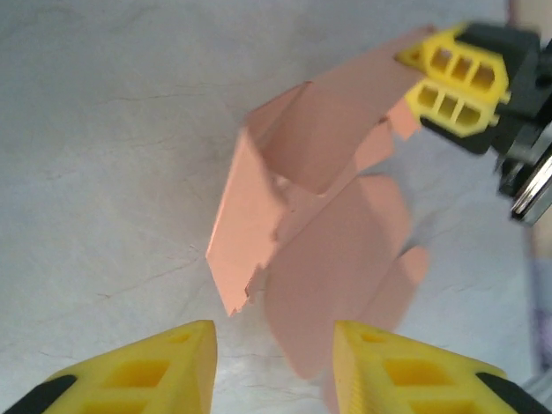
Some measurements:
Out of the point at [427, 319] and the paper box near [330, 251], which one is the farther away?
the point at [427, 319]
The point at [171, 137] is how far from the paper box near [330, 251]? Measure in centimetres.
approx. 16.9 centimetres
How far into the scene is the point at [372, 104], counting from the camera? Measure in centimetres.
approx. 14.7 centimetres
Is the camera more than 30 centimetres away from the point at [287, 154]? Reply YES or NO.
NO
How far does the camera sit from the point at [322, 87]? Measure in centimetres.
approx. 15.1 centimetres
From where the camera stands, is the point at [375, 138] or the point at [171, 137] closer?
the point at [171, 137]
